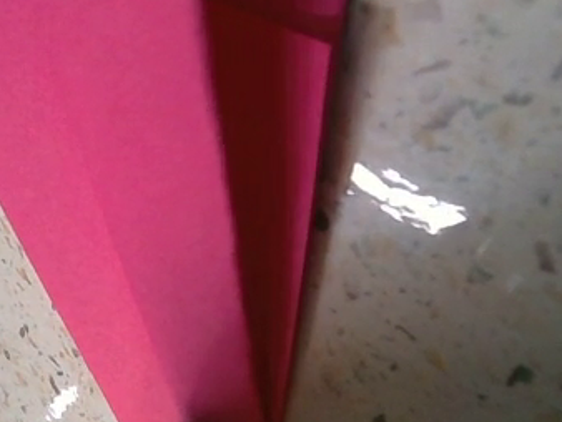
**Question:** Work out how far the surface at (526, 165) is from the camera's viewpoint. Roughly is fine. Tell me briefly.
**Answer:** The surface at (526, 165) lies at roughly 2 in from the camera.

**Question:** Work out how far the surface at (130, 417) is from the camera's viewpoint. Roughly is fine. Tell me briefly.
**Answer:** The surface at (130, 417) lies at roughly 4 in from the camera.

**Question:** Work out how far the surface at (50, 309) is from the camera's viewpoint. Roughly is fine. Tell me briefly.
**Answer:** The surface at (50, 309) lies at roughly 4 in from the camera.

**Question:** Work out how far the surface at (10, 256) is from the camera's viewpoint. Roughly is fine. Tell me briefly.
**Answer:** The surface at (10, 256) lies at roughly 4 in from the camera.

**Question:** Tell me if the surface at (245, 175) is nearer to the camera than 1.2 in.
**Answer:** No.

